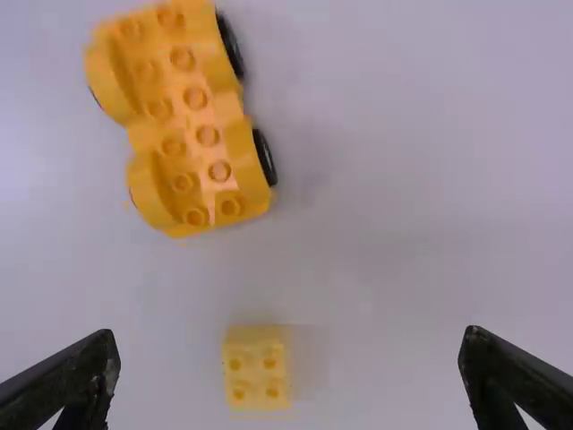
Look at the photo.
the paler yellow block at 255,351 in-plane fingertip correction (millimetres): left by 16, down by 55
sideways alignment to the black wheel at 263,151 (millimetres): left by 11
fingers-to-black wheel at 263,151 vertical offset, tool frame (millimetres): up by 34
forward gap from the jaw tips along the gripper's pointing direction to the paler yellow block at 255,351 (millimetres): 50
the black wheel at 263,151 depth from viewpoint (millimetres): 145
